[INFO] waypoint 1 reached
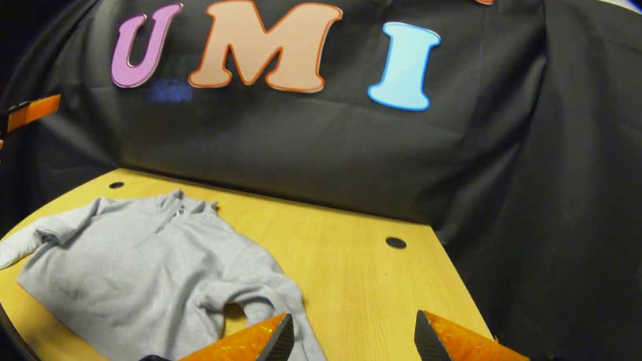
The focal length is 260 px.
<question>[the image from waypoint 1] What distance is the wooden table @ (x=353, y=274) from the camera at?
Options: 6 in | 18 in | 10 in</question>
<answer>18 in</answer>
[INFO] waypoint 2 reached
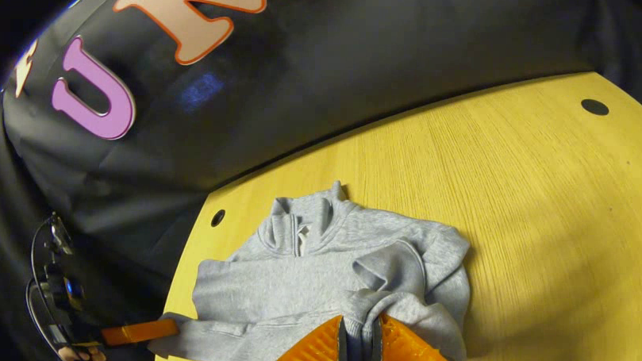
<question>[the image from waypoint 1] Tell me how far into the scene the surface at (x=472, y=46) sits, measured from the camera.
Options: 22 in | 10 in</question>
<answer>22 in</answer>
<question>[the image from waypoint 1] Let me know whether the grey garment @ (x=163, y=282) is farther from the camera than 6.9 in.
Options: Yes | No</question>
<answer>Yes</answer>
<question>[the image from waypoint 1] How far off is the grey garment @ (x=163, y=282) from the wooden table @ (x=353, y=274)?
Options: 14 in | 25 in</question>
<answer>14 in</answer>
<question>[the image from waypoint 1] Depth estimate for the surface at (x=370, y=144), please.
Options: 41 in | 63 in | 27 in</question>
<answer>27 in</answer>
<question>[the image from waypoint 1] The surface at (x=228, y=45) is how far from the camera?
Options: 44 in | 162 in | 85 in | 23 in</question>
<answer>23 in</answer>
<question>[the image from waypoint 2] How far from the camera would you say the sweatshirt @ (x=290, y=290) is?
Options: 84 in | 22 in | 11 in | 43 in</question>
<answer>11 in</answer>
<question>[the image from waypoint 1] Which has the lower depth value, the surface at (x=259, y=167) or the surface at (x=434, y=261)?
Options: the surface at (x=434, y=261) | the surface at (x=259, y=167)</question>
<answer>the surface at (x=434, y=261)</answer>
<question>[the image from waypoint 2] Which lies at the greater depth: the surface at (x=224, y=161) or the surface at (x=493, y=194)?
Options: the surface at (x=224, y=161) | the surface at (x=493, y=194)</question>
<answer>the surface at (x=224, y=161)</answer>
